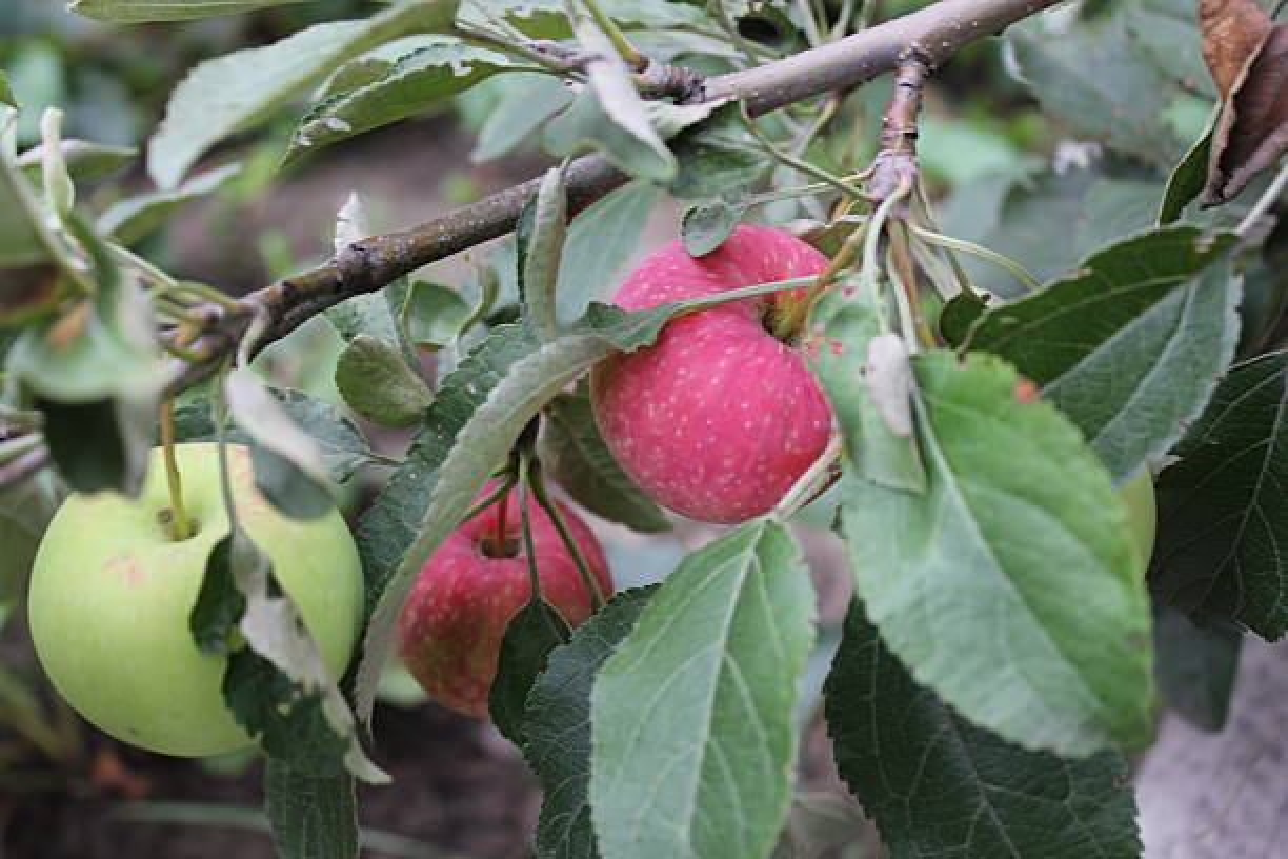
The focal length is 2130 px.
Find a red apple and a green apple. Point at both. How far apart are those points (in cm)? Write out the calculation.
Red apple: pixel (714, 384), depth ≈ 42.4 cm
Green apple: pixel (154, 592), depth ≈ 40.8 cm
Offset across the image ≈ 11.5 cm
Depth offset = 42.4 - 40.8 = 1.6 cm
Straight-line distance = √(offset across the image² + depth offset²) = √(11.5² + 1.6²) = 11.6 cm
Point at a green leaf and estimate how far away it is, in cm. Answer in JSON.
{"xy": [1007, 567], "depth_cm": 36.4}
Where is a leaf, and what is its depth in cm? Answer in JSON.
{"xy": [468, 466], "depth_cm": 41.0}
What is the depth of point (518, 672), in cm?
48.3
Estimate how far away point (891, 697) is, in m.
0.438
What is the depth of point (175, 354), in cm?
38.9
